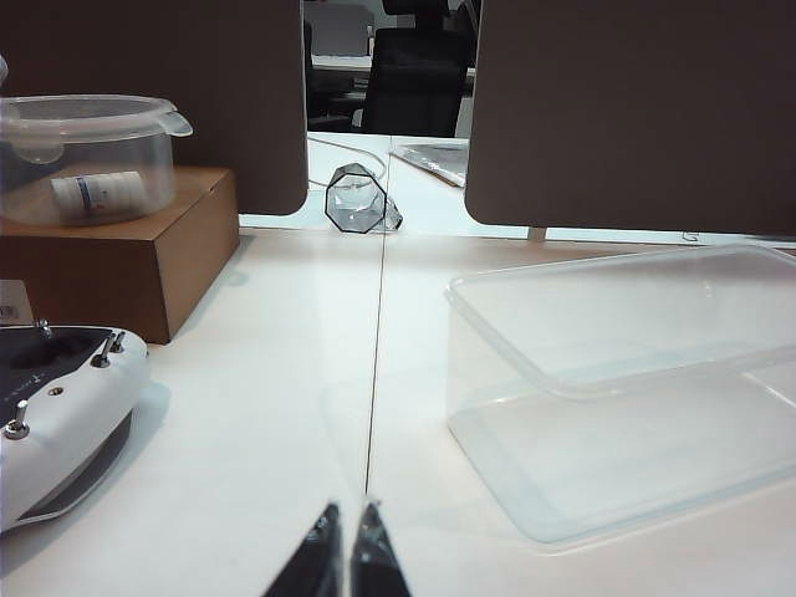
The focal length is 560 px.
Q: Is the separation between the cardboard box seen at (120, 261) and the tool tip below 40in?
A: yes
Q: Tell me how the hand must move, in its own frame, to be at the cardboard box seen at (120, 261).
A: 9.1in to the left, then 4.7in down, then 13.9in forward
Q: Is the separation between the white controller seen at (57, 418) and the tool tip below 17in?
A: yes
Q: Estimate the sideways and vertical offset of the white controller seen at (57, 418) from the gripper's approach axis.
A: 6.8in to the left, then 4.5in down
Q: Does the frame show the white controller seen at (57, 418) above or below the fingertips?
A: above
